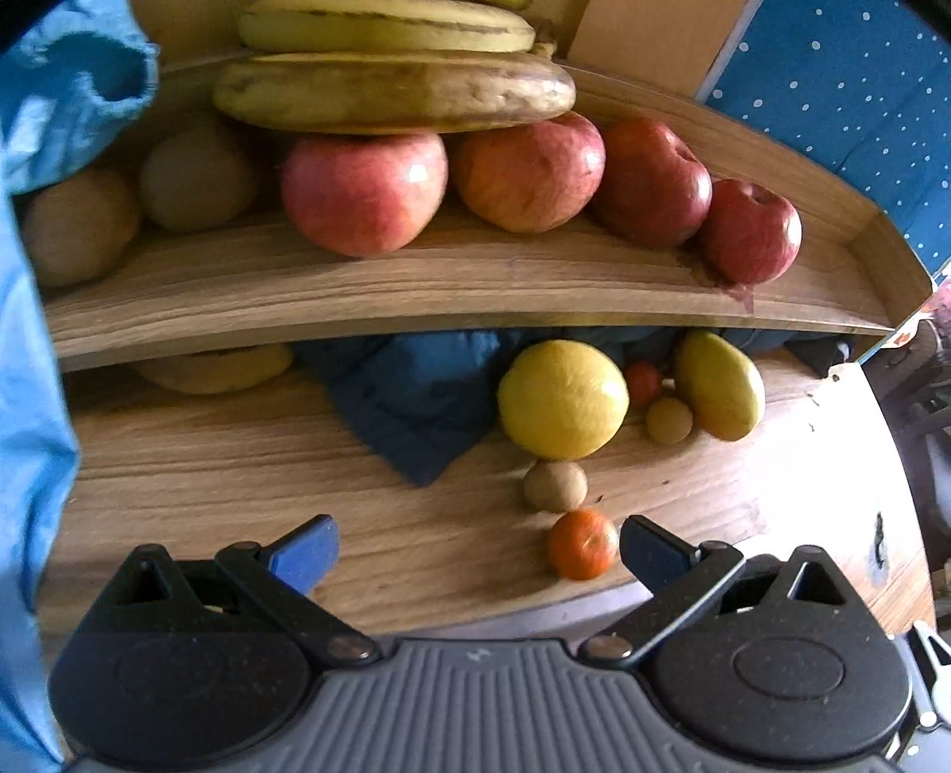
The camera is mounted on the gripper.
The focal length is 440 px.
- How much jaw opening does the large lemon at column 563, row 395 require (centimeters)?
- 6 cm or so.
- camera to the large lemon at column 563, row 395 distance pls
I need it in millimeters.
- Its depth is about 186 mm.
